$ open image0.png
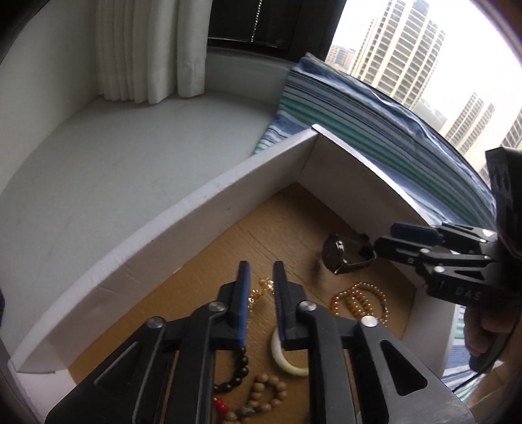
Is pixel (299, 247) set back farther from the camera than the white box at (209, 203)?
Yep
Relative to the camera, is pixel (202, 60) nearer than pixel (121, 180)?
Nope
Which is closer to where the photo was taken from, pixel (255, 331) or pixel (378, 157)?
Pixel (255, 331) is in front.
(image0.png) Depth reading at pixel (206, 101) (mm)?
About 426 mm from the camera.
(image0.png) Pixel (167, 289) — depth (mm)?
About 190 mm from the camera.
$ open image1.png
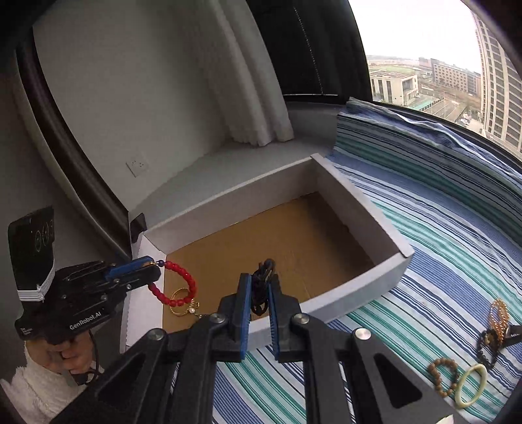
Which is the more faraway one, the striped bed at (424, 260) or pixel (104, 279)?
the striped bed at (424, 260)
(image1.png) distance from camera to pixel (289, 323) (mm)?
Looks like 76 mm.
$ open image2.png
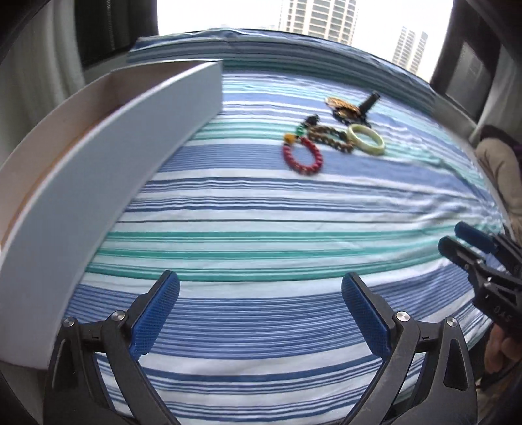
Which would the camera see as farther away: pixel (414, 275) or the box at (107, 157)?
Pixel (414, 275) sits farther back.
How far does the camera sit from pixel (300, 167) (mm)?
Looks like 241 mm.
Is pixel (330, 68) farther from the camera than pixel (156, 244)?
Yep
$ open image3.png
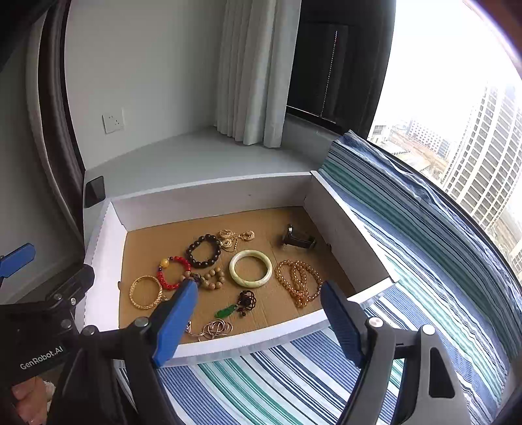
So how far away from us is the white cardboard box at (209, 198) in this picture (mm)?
It's about 409 mm away.
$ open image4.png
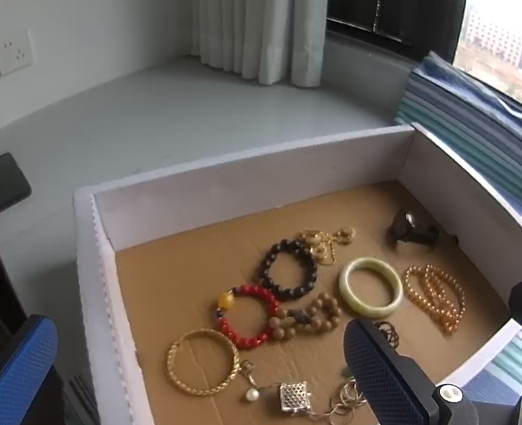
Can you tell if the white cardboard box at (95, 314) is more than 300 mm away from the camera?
Nope
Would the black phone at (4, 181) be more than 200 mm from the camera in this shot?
Yep
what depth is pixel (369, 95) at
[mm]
I'd estimate 735 mm.
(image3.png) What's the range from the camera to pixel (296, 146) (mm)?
Its depth is about 723 mm.
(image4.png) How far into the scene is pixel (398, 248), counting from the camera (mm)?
Pixel (398, 248) sits about 422 mm away.
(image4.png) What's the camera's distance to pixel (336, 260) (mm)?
Looks like 399 mm.
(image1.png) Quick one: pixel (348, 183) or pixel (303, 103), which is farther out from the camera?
The more distant is pixel (303, 103).
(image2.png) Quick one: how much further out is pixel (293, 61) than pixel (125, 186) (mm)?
My estimate is 303 mm.
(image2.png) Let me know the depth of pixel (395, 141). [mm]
The camera is 331 mm from pixel (395, 141).
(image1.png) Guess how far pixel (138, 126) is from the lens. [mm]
685 mm, roughly.
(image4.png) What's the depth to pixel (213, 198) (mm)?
It's 389 mm away.
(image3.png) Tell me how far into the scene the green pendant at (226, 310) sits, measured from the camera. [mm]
Roughly 297 mm from the viewpoint.
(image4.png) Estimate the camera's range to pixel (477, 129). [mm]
Estimated at 581 mm.
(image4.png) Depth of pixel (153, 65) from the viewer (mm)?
I'd say 832 mm.
